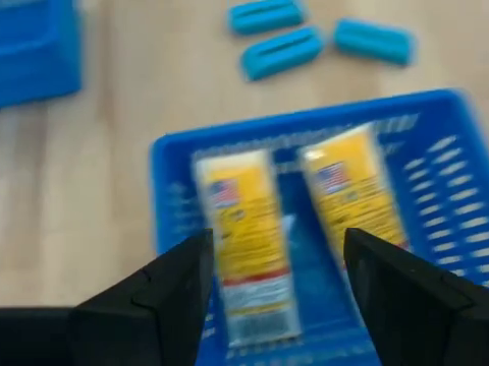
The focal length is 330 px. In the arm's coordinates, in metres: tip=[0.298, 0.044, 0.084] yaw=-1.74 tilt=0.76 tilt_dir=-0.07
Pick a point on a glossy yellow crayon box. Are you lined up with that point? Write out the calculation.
Glossy yellow crayon box: pixel (235, 178)
Where the gripper would land, going straight down: (279, 265)
Error right in the image ≈ -0.019 m
Error up in the image ≈ 0.037 m
Image right, in the arm's axes = (cos(yaw), sin(yaw)) = (cos(-1.74), sin(-1.74)) = (-0.168, -0.986)
Image up, in the arm's axes = (-sin(yaw), cos(yaw)) = (0.986, -0.168)
Move = error right × image right + error up × image up = -0.019 × (-0.168, -0.986) + 0.037 × (0.986, -0.168) = (0.040, 0.013) m
Goal = tip + move = (0.298, 0.044) + (0.040, 0.013) = (0.338, 0.057) m
Length of the move = √(0.040² + 0.013²) = 0.042 m
Lined up (within 0.02 m)? 0.042 ≥ 0.02, so no
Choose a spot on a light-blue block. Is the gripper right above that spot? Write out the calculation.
Light-blue block: pixel (364, 40)
Where the gripper would land, going straight down: (279, 265)
Error right in the image ≈ 0.064 m
Error up in the image ≈ 0.155 m
Image right, in the arm's axes = (cos(yaw), sin(yaw)) = (cos(-1.74), sin(-1.74)) = (-0.168, -0.986)
Image up, in the arm's axes = (-sin(yaw), cos(yaw)) = (0.986, -0.168)
Move = error right × image right + error up × image up = 0.064 × (-0.168, -0.986) + 0.155 × (0.986, -0.168) = (0.142, -0.089) m
Goal = tip + move = (0.298, 0.044) + (0.142, -0.089) = (0.440, -0.045) m
Length of the move = √(0.142² + (-0.089)²) = 0.168 m
Lined up (within 0.02 m)? 0.168 ≥ 0.02, so no
